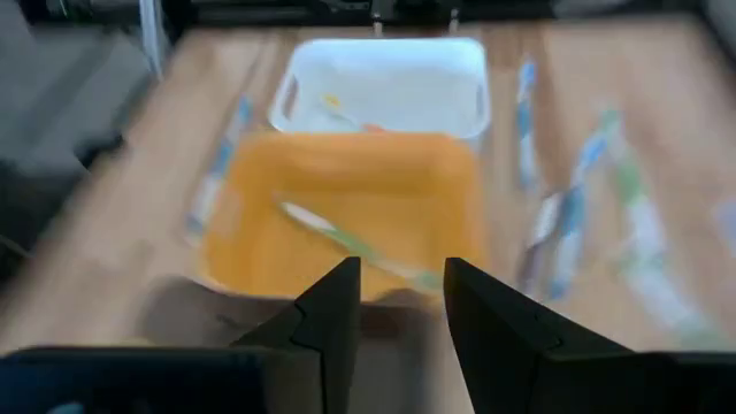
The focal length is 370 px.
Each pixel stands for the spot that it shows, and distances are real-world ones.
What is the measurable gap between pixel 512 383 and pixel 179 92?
0.552 metres

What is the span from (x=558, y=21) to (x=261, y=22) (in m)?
0.433

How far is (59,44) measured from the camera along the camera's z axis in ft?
1.942

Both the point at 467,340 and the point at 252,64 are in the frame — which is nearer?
the point at 467,340

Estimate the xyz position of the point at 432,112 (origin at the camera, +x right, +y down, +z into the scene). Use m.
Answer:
(0.075, -0.112, 0.431)

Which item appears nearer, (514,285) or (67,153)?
(514,285)

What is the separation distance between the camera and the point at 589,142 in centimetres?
39.1

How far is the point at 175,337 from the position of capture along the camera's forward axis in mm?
313

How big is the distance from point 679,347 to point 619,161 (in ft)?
0.594

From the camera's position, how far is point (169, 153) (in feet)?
1.434

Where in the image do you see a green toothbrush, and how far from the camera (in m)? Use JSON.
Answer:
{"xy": [344, 240], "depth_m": 0.347}

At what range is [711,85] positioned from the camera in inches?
16.54

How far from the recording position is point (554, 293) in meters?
0.306

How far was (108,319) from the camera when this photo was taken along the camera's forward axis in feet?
1.076

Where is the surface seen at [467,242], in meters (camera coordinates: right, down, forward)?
(0.074, 0.025, 0.279)

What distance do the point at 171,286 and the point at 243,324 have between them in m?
0.083

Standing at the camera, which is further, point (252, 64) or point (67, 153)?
point (252, 64)

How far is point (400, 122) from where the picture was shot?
0.426 metres
